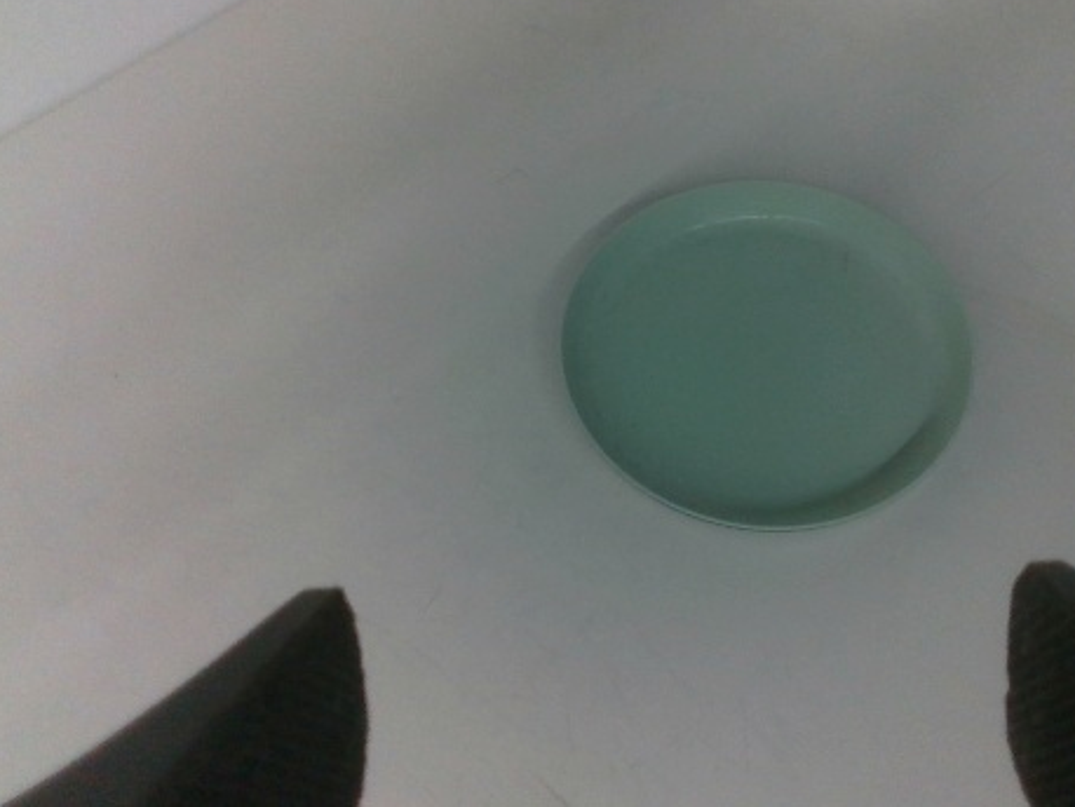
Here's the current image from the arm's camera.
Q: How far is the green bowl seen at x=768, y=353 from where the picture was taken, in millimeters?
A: 500 millimeters.
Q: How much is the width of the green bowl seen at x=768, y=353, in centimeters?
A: 18.7 centimeters.
